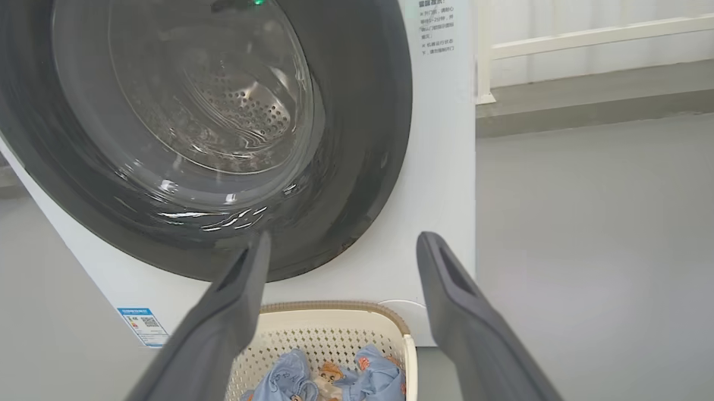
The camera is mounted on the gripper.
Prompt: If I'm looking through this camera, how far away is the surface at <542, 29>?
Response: 121.7 cm

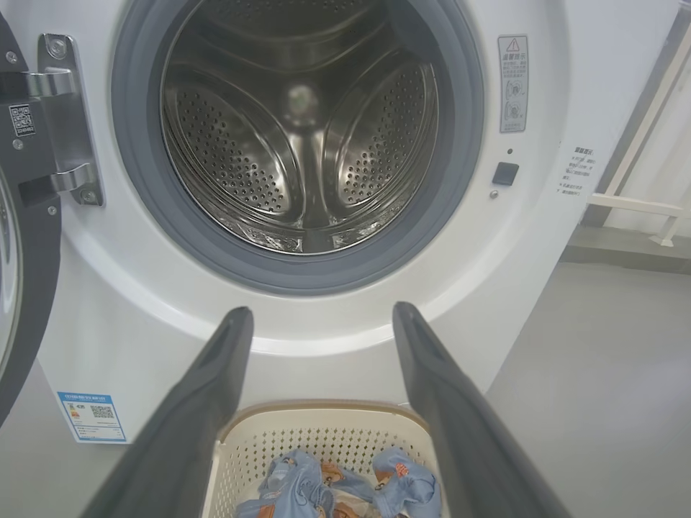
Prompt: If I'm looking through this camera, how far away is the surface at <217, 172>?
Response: 66.1 cm

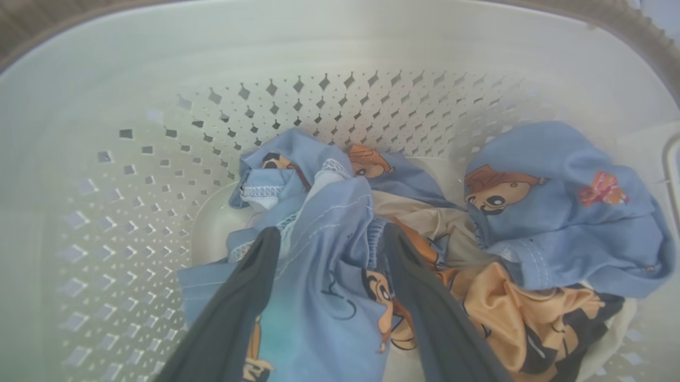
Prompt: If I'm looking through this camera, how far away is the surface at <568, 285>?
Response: 13.6 cm

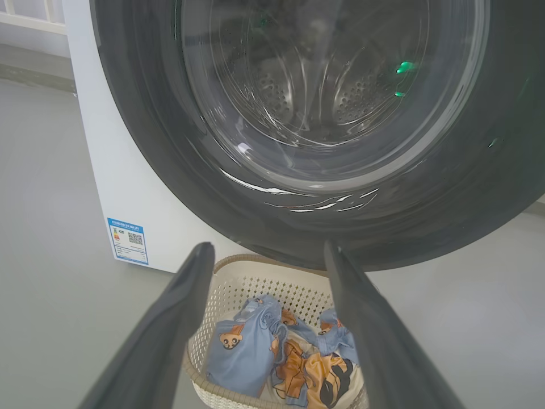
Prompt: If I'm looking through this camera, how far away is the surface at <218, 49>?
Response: 34.9 cm

